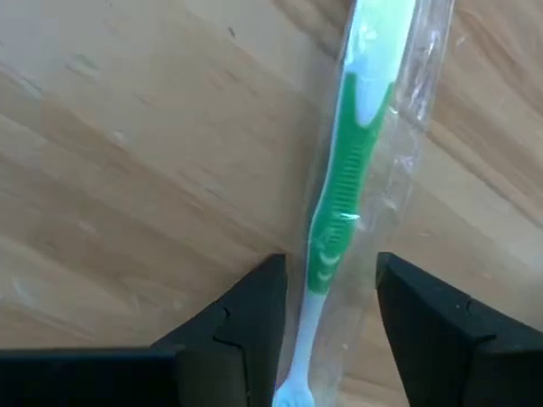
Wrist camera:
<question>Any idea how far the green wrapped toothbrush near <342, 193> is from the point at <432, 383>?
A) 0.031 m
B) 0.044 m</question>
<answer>B</answer>
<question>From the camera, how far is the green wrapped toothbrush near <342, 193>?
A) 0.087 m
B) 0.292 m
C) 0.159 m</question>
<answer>A</answer>
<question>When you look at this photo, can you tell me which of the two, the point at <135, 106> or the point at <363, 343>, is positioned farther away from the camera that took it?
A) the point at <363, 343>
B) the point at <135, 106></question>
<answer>A</answer>
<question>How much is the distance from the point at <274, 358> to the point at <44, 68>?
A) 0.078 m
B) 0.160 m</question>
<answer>A</answer>
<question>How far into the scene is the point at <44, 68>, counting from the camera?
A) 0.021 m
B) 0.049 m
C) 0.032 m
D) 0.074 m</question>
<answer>D</answer>
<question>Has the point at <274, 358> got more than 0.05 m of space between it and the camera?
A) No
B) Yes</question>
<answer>B</answer>
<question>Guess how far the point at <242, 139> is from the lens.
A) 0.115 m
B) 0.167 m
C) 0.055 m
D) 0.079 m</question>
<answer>D</answer>
